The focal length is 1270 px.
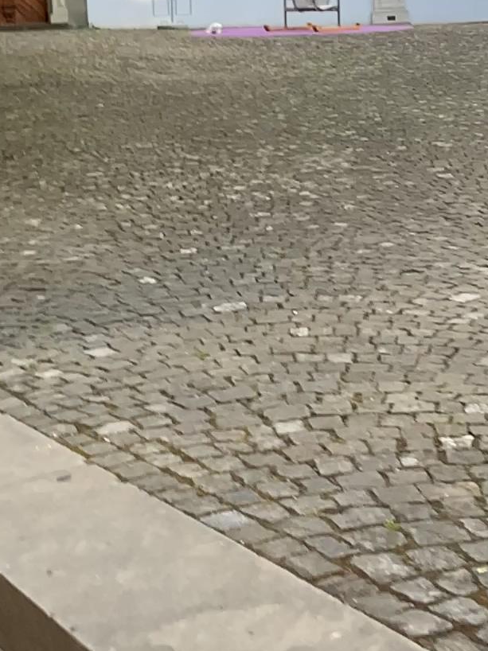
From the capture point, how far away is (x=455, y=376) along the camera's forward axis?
10.5ft

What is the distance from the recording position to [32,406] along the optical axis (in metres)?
3.12

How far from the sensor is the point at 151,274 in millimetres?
4383

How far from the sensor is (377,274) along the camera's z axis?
436cm

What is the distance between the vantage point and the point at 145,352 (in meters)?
3.50

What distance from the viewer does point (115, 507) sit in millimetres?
2373

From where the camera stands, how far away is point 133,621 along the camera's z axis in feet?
6.27

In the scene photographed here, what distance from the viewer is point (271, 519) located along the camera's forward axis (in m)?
2.30

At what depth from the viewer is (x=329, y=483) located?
247 centimetres
